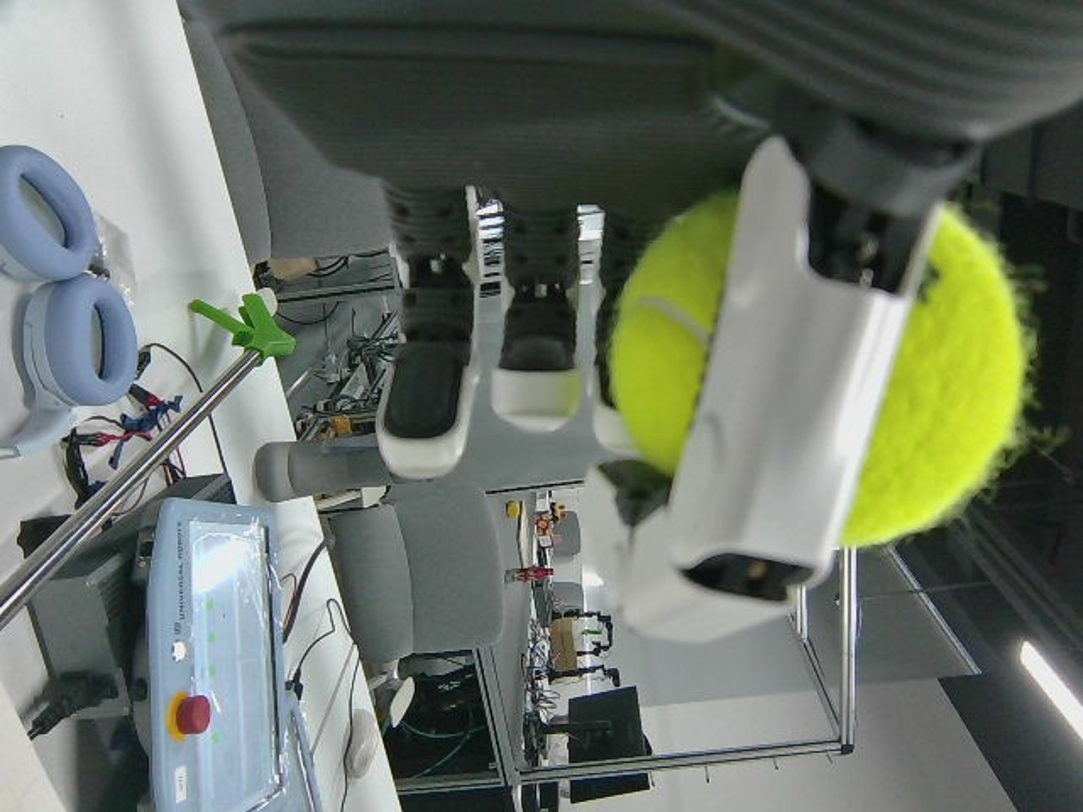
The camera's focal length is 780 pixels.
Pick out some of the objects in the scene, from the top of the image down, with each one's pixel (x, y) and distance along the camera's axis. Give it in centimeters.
clear plastic bag: [112, 259], 73.6 cm
green plastic clamp: [256, 330], 90.9 cm
blue headphones: [78, 334], 53.5 cm
metal rod: [85, 521], 52.8 cm
gray office chair: [415, 574], 203.2 cm

